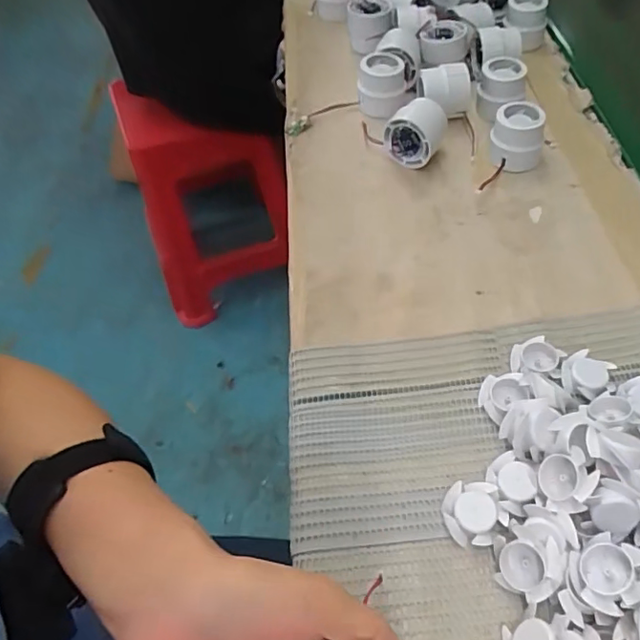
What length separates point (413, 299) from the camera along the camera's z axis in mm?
447

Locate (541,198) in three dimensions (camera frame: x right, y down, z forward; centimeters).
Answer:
(22.1, -12.1, 51.4)

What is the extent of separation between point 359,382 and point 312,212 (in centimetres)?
19.4

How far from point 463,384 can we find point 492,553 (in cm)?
12.2

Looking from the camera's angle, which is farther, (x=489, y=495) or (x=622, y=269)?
(x=622, y=269)

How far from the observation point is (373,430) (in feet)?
1.24

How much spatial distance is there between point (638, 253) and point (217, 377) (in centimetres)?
109.7

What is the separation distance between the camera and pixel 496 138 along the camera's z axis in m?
0.53

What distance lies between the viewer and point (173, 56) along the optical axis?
1.12 meters

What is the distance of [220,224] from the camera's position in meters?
1.85

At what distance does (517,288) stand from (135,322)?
1563mm

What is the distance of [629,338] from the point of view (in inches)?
15.72

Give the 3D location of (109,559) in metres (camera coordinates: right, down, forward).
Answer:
(-0.088, 0.102, 0.238)

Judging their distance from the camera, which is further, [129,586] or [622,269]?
[622,269]

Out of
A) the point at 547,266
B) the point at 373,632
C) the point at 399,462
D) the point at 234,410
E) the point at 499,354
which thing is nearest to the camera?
the point at 373,632

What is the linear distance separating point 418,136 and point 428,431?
11.97 inches

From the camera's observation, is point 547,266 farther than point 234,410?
No

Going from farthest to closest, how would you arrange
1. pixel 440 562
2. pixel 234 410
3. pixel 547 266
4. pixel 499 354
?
pixel 234 410 > pixel 547 266 > pixel 499 354 > pixel 440 562

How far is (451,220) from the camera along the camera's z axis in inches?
19.63

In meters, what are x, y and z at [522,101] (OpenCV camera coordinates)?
(0.210, -0.225, 0.541)

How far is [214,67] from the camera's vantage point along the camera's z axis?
109.5 centimetres

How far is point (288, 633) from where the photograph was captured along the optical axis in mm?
215

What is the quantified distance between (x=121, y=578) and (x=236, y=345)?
1.17 meters
